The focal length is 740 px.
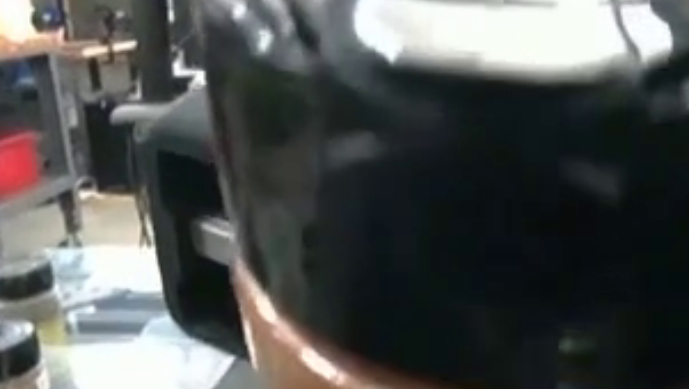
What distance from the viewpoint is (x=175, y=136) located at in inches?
5.90

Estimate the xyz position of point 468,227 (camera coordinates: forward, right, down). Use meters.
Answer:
(0.053, 0.009, 0.002)

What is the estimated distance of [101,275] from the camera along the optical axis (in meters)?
0.714

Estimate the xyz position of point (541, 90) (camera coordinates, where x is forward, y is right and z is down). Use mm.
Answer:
(48, 13, -7)

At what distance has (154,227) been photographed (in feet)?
0.536

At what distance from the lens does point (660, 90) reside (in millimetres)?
48

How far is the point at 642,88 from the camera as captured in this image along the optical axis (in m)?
0.048

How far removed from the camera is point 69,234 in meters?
3.455

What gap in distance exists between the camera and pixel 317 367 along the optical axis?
6.6cm

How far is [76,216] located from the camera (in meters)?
3.519

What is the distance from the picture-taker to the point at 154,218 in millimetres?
162
